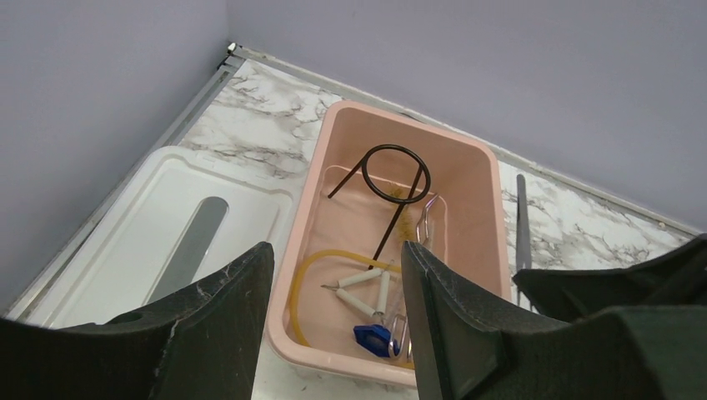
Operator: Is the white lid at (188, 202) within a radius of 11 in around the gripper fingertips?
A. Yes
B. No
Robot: B
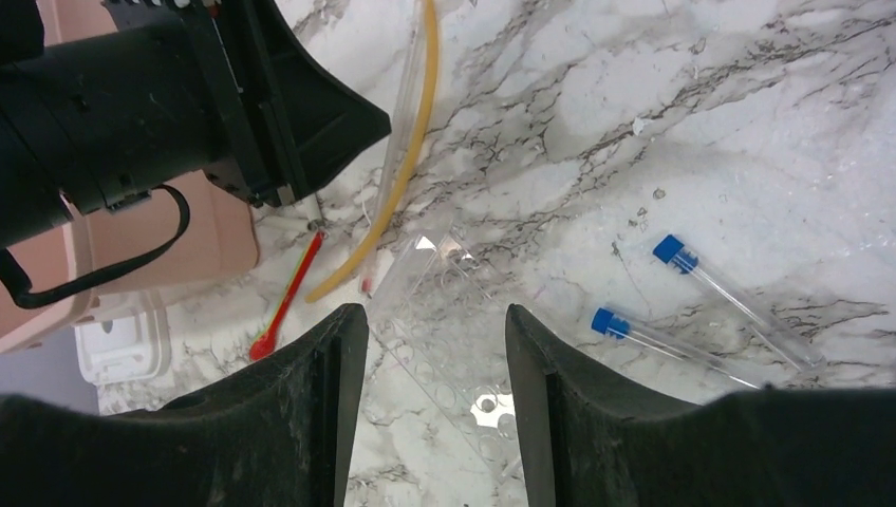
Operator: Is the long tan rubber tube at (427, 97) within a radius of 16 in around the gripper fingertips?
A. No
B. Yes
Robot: B
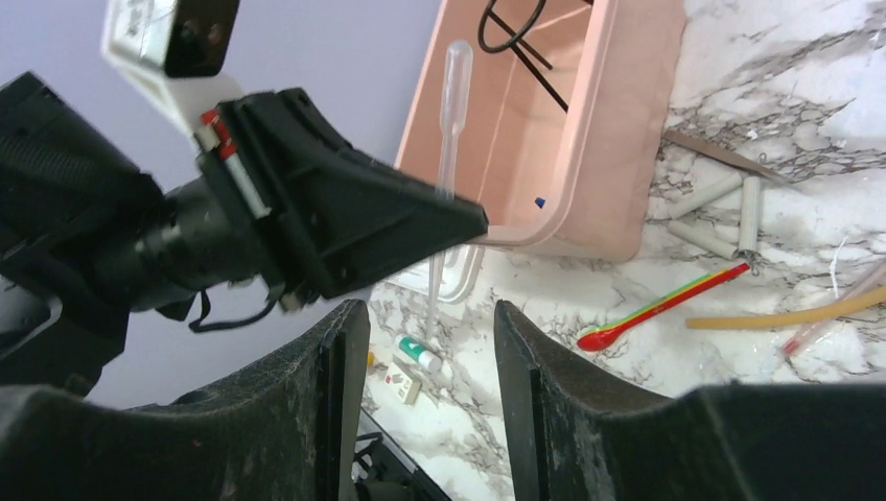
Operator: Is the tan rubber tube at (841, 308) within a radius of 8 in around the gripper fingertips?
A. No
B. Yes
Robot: A
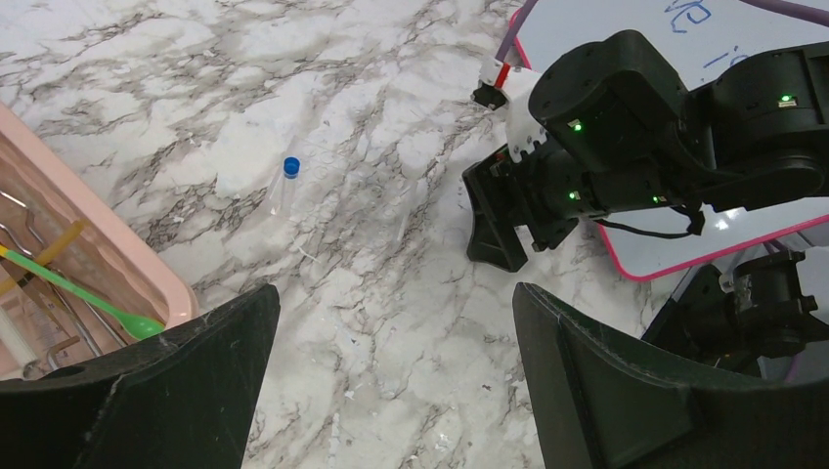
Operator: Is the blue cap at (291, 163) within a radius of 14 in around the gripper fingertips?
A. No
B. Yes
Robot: B
